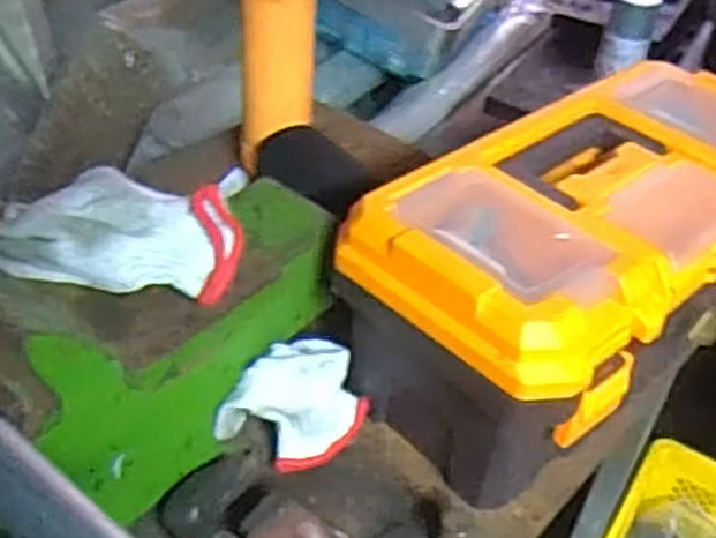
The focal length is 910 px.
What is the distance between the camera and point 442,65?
1.594 m

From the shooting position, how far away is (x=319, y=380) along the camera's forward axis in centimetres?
66.8

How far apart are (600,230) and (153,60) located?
1.091 m

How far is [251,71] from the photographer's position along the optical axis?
90.0cm

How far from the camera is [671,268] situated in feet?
2.033

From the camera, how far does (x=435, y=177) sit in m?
0.661

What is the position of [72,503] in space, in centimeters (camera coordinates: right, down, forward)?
(-11.9, 9.8, 38.2)

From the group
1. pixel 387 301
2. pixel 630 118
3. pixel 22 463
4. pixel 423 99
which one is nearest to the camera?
pixel 22 463

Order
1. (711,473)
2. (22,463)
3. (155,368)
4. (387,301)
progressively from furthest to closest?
(711,473), (387,301), (155,368), (22,463)

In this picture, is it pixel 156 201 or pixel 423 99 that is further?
pixel 423 99

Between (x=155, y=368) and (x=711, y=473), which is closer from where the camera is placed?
(x=155, y=368)

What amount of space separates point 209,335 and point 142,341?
0.043m

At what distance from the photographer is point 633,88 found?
786 millimetres

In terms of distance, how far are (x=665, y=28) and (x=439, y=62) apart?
38.0 cm

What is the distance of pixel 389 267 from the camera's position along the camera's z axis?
605mm

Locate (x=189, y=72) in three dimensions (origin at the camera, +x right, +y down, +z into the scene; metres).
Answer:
(-0.282, -0.330, 1.532)

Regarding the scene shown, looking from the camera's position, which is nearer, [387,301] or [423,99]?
[387,301]

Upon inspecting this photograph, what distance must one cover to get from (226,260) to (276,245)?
0.067 meters

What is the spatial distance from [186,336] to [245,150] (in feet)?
1.362

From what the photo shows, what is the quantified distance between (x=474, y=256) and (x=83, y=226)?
25.0 cm

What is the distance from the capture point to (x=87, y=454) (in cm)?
56.1

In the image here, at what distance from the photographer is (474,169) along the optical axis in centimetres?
66.4

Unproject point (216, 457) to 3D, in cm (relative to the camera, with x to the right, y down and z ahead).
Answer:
(-10.4, 13.8, 66.9)
